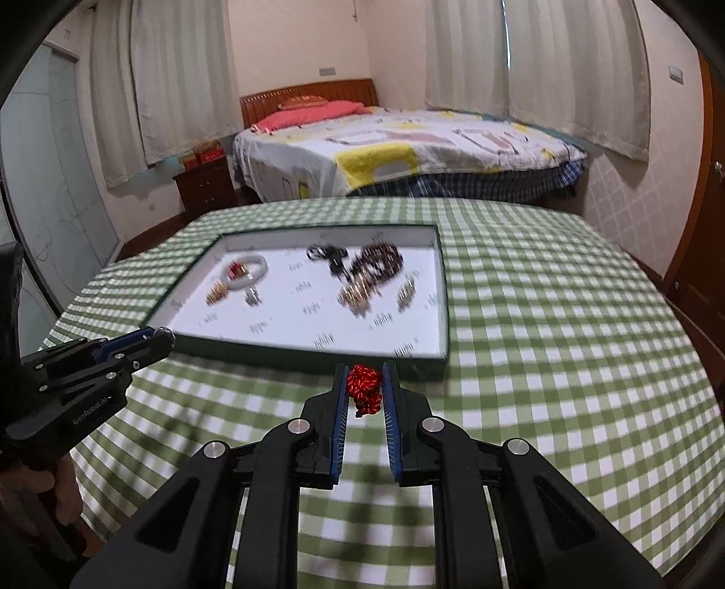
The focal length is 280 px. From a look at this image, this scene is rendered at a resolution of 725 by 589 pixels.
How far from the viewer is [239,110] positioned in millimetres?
1789

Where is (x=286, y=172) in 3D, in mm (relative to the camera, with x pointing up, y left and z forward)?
(456, 280, 870)

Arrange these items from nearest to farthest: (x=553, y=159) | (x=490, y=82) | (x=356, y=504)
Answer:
(x=356, y=504)
(x=553, y=159)
(x=490, y=82)

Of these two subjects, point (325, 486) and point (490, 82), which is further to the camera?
point (490, 82)

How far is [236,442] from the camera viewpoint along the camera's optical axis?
18.3cm

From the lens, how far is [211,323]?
11.37 inches

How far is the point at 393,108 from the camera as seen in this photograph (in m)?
2.275

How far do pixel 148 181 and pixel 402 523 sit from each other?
283.4 cm

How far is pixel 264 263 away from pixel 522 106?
179.9 centimetres

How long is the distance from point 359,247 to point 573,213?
1654mm

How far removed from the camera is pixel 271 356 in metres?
0.220

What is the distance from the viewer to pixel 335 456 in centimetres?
6.6

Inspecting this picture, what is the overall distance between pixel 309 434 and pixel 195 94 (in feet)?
8.820

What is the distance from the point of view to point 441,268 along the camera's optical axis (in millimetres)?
276

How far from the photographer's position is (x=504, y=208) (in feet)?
1.617

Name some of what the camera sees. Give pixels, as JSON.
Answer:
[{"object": "red knotted cord ornament", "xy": [364, 384]}]

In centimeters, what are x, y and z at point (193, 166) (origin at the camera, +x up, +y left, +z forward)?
(112.2, 141.5, 175.5)
